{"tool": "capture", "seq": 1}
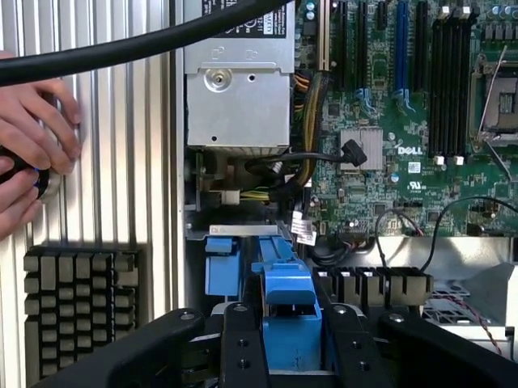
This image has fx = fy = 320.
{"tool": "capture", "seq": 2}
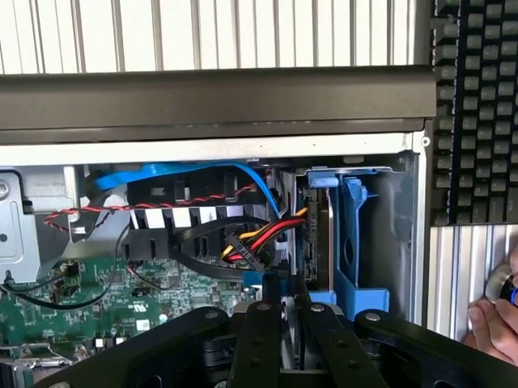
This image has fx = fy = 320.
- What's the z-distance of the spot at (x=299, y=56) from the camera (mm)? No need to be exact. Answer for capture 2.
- 340 mm
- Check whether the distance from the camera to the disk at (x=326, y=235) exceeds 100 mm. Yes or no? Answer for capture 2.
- Yes
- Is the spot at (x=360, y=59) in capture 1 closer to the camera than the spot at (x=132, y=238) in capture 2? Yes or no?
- No
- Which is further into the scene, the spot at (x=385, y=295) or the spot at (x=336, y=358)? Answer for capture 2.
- The spot at (x=385, y=295)
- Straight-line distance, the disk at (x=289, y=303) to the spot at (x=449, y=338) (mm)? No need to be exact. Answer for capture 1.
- 49 mm
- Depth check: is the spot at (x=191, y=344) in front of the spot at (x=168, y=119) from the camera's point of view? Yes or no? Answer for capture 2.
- Yes
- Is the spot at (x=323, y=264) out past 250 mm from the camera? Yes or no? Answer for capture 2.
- No
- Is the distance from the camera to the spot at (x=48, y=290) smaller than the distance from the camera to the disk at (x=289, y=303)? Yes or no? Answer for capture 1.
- No
